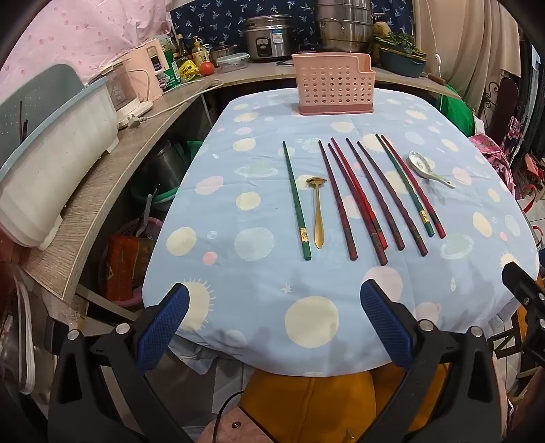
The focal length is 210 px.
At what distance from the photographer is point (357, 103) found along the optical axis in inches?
16.10

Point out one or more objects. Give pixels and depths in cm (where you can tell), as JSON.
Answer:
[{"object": "white tub", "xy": [51, 163]}, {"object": "blue patterned tablecloth", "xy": [258, 306], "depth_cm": 20.1}, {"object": "curved wooden counter", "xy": [102, 190], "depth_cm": 27.3}, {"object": "white ceramic spoon", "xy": [425, 167], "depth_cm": 28.6}, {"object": "rice cooker", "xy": [268, 37]}, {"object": "pink perforated utensil holder", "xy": [334, 83], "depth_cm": 37.4}]

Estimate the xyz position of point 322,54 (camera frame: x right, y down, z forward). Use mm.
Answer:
(112, -385, 359)

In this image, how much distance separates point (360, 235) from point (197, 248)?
0.671 ft

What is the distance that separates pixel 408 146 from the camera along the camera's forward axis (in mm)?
328

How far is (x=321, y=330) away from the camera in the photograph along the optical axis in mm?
178

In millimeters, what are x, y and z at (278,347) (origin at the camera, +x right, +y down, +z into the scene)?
(5, 120, 174)

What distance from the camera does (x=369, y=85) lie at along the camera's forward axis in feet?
1.223

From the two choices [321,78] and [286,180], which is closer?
[286,180]

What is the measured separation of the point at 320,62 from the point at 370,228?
0.355 metres

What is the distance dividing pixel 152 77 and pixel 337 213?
0.799 meters

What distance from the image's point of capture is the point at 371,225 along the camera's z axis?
0.773 ft

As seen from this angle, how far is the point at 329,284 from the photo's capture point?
206 millimetres

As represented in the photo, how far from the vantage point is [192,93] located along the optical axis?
0.518 m

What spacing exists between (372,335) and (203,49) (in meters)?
1.326

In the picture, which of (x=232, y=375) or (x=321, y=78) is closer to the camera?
(x=321, y=78)

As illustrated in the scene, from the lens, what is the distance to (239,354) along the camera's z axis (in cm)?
18.2

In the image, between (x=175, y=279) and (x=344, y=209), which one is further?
(x=344, y=209)
